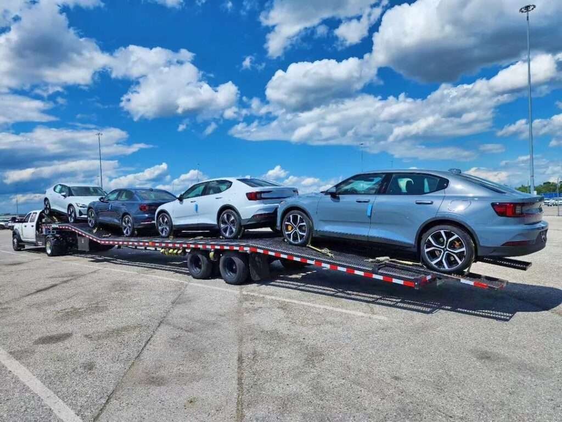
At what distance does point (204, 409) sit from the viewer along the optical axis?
3334mm

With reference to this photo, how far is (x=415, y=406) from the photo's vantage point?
3324 millimetres

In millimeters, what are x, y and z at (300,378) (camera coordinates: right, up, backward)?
(181, -1561, -3863)

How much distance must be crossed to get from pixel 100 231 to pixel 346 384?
10496mm

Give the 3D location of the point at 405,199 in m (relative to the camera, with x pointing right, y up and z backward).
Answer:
(1.77, 0.16, -5.88)

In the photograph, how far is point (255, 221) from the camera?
314 inches

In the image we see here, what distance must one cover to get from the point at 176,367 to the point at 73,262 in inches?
392

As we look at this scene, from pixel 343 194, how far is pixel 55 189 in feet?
37.8

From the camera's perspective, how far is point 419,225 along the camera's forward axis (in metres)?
5.70

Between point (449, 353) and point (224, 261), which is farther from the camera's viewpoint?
point (224, 261)

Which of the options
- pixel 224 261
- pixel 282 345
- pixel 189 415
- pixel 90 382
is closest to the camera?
pixel 189 415

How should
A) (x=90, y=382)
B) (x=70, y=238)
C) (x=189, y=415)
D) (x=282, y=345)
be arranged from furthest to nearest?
1. (x=70, y=238)
2. (x=282, y=345)
3. (x=90, y=382)
4. (x=189, y=415)

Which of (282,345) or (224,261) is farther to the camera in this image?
(224,261)

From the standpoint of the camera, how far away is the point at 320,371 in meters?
4.01

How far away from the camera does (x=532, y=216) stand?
5379mm

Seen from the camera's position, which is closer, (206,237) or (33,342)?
(33,342)

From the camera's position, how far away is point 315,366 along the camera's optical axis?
4.15 m

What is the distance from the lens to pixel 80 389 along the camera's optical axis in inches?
147

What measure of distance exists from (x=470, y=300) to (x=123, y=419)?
17.8ft

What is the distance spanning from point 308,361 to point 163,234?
6705 millimetres

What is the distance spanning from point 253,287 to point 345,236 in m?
2.31

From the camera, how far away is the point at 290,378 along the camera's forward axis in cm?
387

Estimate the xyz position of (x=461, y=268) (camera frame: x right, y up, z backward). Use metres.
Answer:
(2.37, -0.76, -5.43)
